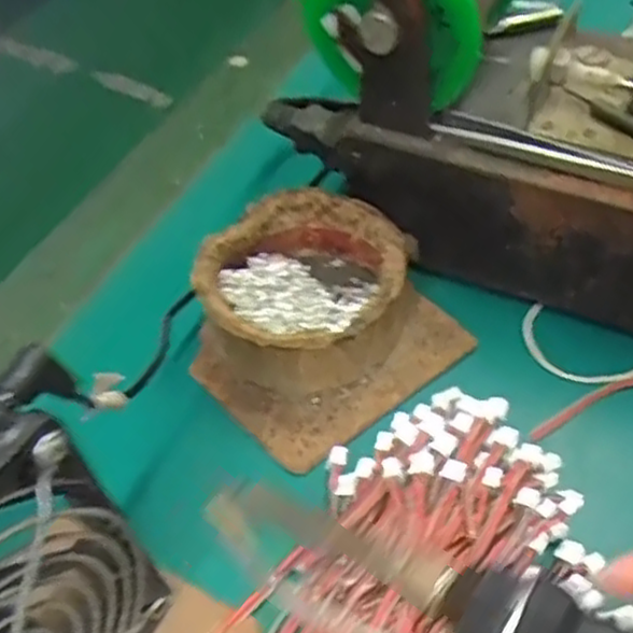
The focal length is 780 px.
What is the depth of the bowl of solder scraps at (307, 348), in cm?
33.3
